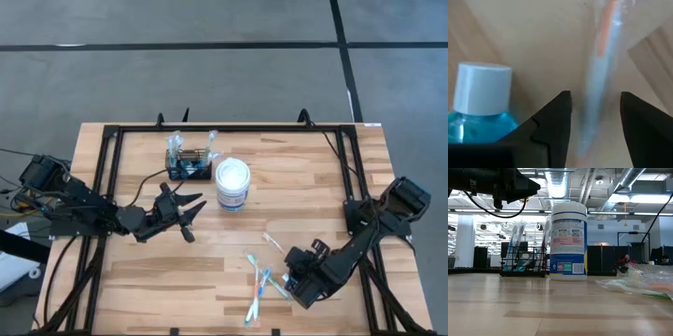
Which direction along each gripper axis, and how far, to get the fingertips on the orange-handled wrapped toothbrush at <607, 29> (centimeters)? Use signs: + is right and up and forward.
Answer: [0.5, 3.3, 1.2]
